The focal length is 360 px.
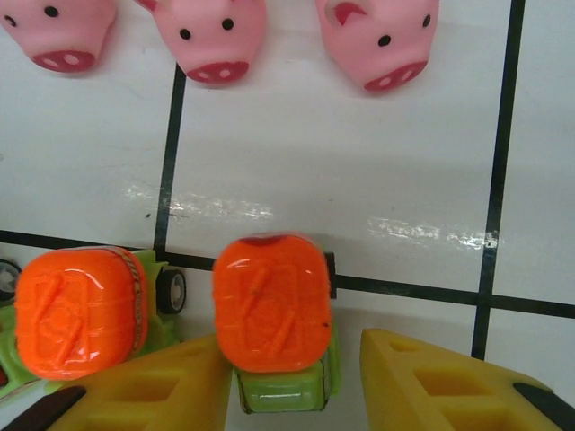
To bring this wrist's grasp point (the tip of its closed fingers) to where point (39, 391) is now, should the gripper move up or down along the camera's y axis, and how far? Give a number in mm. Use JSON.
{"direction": "down", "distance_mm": 22}

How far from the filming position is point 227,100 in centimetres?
11.1

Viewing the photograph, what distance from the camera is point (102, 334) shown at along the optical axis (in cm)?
7.6

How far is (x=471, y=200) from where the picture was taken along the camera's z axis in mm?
105

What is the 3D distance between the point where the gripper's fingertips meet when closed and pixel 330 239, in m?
0.034

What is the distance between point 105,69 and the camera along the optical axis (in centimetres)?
11.4

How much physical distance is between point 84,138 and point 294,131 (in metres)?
0.068

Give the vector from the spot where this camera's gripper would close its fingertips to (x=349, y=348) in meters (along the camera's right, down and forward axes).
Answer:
(0.017, 0.005, 0.014)

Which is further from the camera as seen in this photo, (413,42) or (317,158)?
(317,158)

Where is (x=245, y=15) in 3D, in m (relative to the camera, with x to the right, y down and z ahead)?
(-0.011, -0.053, 0.091)

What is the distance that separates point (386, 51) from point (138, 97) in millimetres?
77

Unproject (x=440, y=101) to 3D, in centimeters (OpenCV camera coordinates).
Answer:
(4.6, -3.5, 10.6)

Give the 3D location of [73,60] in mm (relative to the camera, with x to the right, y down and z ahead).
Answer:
(-64, -47, 105)

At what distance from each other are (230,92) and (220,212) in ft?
0.123

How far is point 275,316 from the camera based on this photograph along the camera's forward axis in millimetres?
71

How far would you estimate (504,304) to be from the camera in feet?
0.340

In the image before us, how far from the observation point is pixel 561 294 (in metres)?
0.102

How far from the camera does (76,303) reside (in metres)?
0.075

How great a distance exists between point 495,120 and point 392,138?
0.031 m

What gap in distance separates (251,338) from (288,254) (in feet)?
0.062

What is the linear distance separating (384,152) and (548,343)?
7.3 cm

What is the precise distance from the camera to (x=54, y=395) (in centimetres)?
6.2

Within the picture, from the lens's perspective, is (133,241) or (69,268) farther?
(133,241)

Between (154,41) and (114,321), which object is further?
(154,41)

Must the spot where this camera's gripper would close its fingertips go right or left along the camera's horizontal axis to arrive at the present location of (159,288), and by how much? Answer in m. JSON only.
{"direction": "left", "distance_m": 0.038}
